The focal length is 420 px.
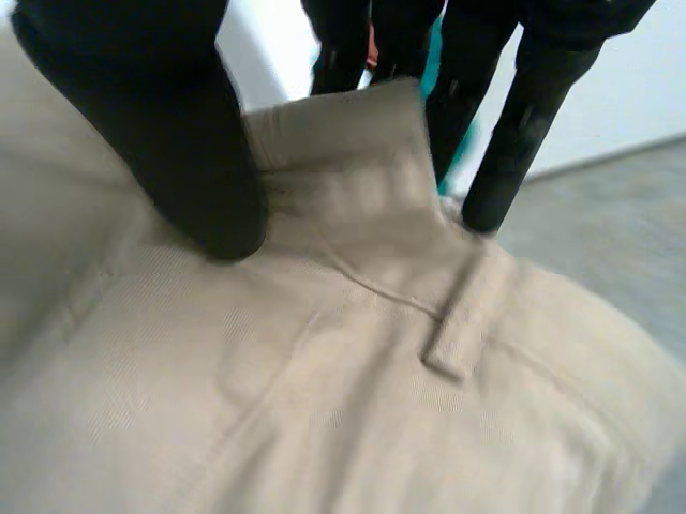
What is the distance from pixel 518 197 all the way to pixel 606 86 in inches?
9.88

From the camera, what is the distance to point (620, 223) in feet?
2.445

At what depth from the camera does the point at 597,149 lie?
2.695 feet

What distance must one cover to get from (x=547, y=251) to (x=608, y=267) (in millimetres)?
104

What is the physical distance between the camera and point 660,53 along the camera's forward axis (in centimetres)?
69.2

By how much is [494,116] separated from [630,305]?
0.407 metres

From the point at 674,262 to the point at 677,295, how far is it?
5.9 cm

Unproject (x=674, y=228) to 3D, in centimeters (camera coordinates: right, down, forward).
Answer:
(55.7, -4.1, 69.4)

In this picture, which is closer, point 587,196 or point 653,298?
point 653,298

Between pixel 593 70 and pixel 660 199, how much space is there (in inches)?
10.09

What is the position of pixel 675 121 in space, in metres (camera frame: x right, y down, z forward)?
(0.615, -0.242, 0.765)

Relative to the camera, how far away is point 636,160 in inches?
31.76

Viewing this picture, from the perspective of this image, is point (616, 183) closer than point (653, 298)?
No

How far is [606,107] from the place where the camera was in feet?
2.498

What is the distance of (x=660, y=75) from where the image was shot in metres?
0.715

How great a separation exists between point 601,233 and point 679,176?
172mm

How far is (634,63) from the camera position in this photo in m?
0.705

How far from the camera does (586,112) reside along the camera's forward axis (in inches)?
30.46

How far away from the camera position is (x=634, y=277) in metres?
0.677

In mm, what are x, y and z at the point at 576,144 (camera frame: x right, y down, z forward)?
(463, -214, 820)
